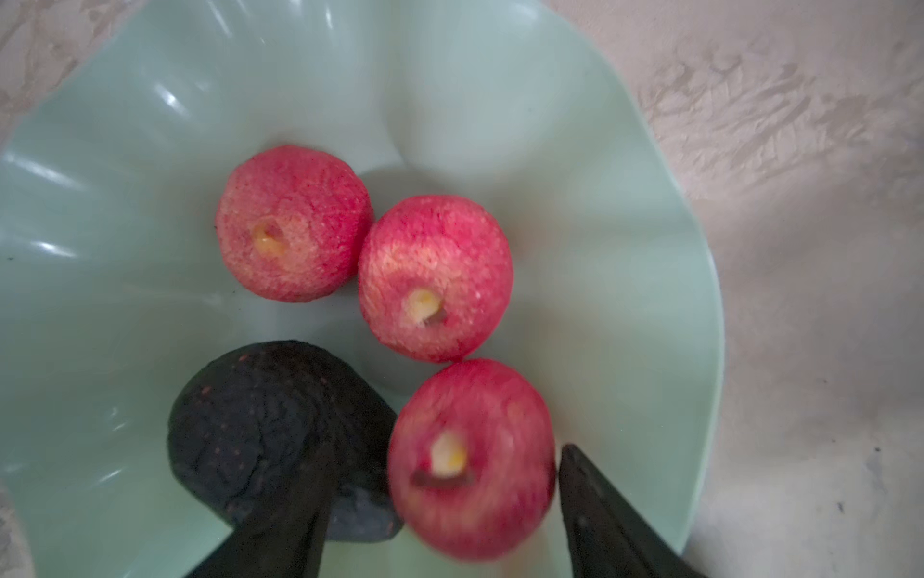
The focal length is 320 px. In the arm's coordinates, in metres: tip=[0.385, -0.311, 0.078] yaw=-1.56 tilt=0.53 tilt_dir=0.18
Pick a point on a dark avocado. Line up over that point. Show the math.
Dark avocado: at (277, 398)
Where the gripper would land: (442, 466)
Offset right in the picture ≈ -0.052 m
Offset up in the picture ≈ 0.017 m
Picture right, in the arm's axes = (cos(yaw), sin(yaw)) = (cos(-1.56), sin(-1.56)) = (0.011, -1.000)
Picture up, in the arm's axes = (-sin(yaw), cos(yaw)) = (1.000, 0.011)
Move = offset right · picture right + offset up · picture up = -0.052 · (0.011, -1.000) + 0.017 · (1.000, 0.011) = (0.016, 0.052) m
Target = tip + move = (0.385, -0.311) + (0.016, 0.052) = (0.401, -0.259) m
Distance to move = √(0.016² + 0.052²) = 0.054 m
Already lined up (within 0.02 m)? 0.054 ≥ 0.02, so no
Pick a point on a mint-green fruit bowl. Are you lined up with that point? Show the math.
Mint-green fruit bowl: at (467, 99)
Where the gripper would land: (442, 466)
Offset right in the picture ≈ 0.007 m
Offset up in the picture ≈ 0.110 m
Picture right, in the arm's axes = (cos(yaw), sin(yaw)) = (cos(-1.56), sin(-1.56)) = (0.011, -1.000)
Picture up, in the arm's axes = (-sin(yaw), cos(yaw)) = (1.000, 0.011)
Move = offset right · picture right + offset up · picture up = 0.007 · (0.011, -1.000) + 0.110 · (1.000, 0.011) = (0.110, -0.006) m
Target = tip + move = (0.385, -0.311) + (0.110, -0.006) = (0.495, -0.317) m
Distance to move = √(0.110² + (-0.006)²) = 0.110 m
Lined up (within 0.02 m)? 0.110 ≥ 0.02, so no
